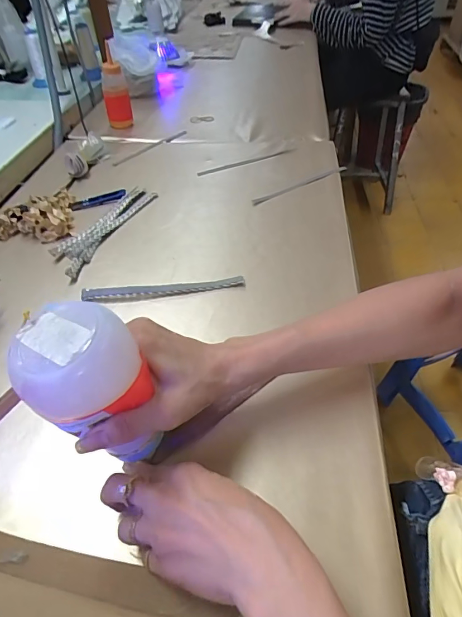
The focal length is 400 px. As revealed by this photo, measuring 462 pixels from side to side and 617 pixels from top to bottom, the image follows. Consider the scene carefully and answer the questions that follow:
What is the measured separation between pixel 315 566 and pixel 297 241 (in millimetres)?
393

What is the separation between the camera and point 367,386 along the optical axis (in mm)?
378

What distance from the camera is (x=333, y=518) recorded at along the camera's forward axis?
0.978ft

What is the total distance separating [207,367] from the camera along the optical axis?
298mm

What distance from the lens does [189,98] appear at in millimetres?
1023

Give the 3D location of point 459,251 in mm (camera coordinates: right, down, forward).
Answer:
(986, -247, 1723)

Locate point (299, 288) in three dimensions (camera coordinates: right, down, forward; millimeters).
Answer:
(82, -24, 478)

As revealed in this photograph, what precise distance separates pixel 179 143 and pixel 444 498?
689 mm

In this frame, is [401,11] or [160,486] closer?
[160,486]

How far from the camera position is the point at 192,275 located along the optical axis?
490 mm

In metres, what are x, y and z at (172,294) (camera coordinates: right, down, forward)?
(-0.068, -0.017, 0.466)

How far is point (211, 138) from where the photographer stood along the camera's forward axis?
0.769 m

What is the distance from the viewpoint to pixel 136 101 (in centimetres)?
90.5

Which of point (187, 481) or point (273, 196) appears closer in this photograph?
point (187, 481)

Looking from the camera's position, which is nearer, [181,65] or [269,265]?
[269,265]

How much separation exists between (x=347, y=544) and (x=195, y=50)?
129.9cm

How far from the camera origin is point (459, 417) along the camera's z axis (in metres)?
1.149

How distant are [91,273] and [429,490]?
43.3 cm

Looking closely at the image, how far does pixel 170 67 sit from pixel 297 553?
3.585 feet

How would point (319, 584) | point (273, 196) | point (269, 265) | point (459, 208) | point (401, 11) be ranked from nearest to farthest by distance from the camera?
point (319, 584), point (269, 265), point (273, 196), point (401, 11), point (459, 208)

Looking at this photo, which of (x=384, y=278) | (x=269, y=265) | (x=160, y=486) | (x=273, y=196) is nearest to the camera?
(x=160, y=486)

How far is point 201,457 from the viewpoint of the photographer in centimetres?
33.1

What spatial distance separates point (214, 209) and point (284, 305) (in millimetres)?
219
